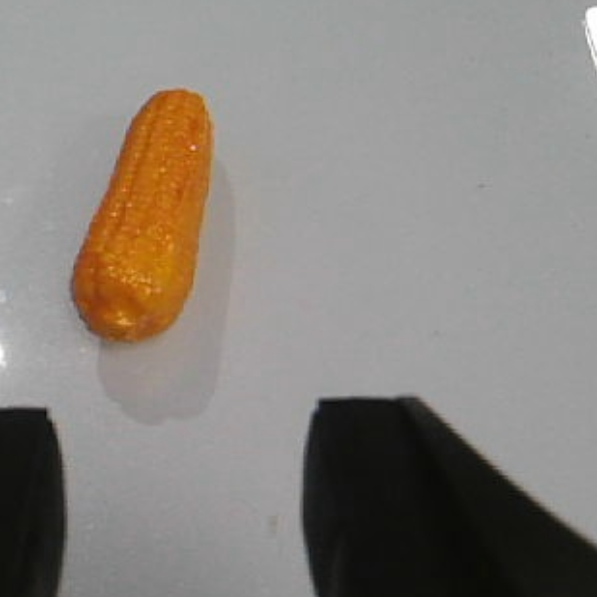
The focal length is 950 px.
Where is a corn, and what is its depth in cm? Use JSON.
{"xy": [136, 265], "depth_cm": 36.3}
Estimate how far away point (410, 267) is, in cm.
40.8
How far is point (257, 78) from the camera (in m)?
0.486
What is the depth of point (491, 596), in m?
0.081
